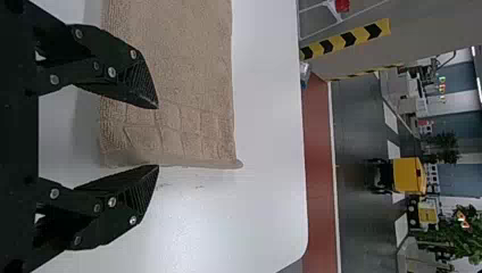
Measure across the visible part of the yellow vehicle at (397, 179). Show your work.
Physical span ~ 51.9 cm
Opposite edges: (397, 160), (398, 192)
Span in the image = sqrt((398 - 397)**2 + (192 - 160)**2) = 32 px
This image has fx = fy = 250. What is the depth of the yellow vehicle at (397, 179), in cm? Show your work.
Distance from the camera = focal length * physical span / span in the image = 250 * 51.9 / 32 = 405.5 cm
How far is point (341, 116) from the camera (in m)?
3.387
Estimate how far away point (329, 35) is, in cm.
215.2
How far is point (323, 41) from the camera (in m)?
2.186
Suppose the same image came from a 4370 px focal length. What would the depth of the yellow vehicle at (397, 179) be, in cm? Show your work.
Distance from the camera = focal length * physical span / span in the image = 4370 * 51.9 / 32 = 7087.6 cm
